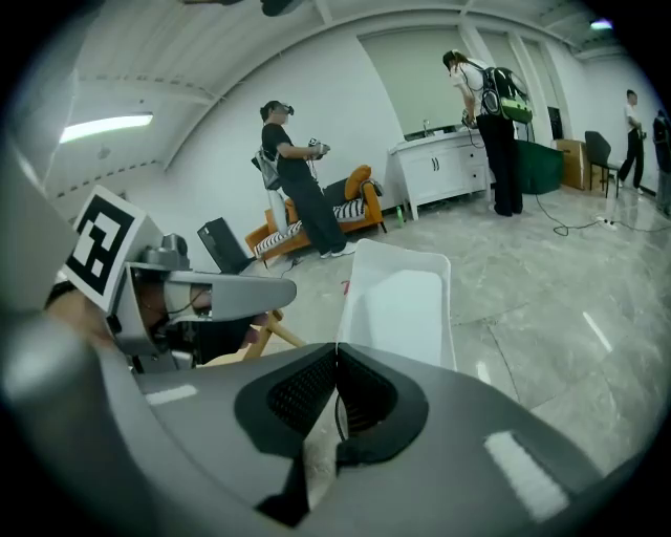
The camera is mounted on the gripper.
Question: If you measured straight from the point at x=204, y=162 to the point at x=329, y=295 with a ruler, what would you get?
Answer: Roughly 3.01 metres.

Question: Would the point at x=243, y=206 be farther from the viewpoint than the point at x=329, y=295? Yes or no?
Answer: Yes.

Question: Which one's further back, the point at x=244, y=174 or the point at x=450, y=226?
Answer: The point at x=244, y=174.

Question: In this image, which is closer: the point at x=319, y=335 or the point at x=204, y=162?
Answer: The point at x=319, y=335.

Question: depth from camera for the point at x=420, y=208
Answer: Roughly 1.78 metres.

